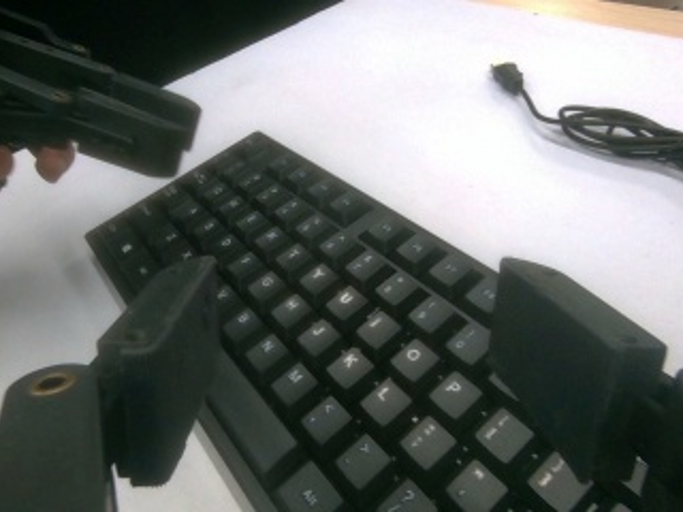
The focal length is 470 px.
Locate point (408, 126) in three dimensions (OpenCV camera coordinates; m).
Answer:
(0.045, -0.087, 0.317)

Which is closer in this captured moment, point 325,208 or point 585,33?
point 325,208

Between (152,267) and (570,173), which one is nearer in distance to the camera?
(152,267)

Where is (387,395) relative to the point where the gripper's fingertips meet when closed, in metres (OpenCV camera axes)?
(0.014, 0.042, 0.049)

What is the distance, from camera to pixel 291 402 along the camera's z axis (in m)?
0.166

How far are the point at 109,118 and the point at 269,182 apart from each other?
0.099 meters

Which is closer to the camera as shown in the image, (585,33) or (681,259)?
(681,259)

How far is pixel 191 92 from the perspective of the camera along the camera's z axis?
0.403 metres

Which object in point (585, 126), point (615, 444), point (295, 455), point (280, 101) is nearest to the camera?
point (615, 444)

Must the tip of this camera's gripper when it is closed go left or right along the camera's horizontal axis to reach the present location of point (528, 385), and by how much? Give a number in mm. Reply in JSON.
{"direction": "right", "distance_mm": 33}

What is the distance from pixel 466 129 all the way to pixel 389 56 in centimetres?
13.2

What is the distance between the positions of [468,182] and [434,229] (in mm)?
43

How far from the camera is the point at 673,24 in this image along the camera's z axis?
1.238 feet

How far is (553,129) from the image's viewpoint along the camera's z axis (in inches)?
11.52

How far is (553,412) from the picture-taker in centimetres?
8.1

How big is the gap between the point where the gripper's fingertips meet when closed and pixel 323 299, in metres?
0.087

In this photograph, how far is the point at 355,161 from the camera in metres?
0.299

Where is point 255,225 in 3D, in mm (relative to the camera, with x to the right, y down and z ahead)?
(-44, -16, 235)

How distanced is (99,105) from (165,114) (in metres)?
0.040

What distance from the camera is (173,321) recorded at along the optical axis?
0.242ft

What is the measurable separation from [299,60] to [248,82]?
0.171ft

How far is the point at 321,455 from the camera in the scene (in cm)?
15.3

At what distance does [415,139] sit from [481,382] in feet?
0.611

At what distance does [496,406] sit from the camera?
158mm

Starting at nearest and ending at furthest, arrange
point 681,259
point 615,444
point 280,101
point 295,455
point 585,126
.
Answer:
point 615,444, point 295,455, point 681,259, point 585,126, point 280,101

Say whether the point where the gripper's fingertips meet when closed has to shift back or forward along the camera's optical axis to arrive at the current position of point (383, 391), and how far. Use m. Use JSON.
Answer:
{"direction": "forward", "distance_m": 0.050}

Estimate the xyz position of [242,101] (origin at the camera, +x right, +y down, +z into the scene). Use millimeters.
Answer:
(-82, -128, 378)
